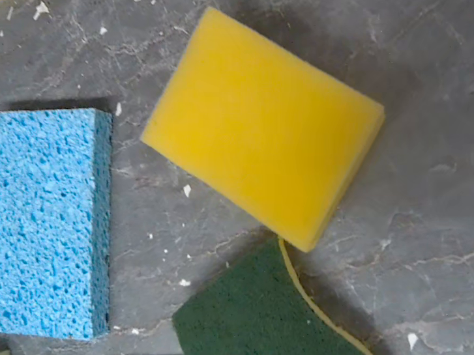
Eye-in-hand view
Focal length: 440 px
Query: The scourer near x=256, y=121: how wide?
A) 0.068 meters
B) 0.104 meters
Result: A
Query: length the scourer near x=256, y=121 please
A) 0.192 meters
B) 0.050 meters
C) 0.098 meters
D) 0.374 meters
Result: C
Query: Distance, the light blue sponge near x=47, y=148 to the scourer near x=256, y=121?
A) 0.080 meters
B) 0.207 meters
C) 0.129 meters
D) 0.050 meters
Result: C
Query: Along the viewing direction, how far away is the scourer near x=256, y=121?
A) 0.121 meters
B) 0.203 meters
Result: B
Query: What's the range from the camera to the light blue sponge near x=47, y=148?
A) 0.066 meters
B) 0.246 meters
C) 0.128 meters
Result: B
